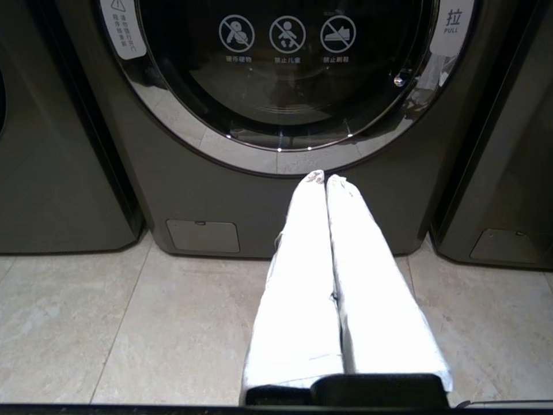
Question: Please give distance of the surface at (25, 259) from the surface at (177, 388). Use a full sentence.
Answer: As the crow flies, the surface at (25, 259) to the surface at (177, 388) is 21.5 inches.

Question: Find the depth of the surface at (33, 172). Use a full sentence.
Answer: Measured from the camera, the surface at (33, 172) is 30.7 inches away.

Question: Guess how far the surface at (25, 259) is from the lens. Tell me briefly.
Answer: The depth of the surface at (25, 259) is 38.5 inches.

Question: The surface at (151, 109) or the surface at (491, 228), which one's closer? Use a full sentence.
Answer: Of the surface at (491, 228) and the surface at (151, 109), the shallower in depth is the surface at (151, 109).

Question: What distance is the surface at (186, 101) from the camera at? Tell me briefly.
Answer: The surface at (186, 101) sits 24.7 inches from the camera.

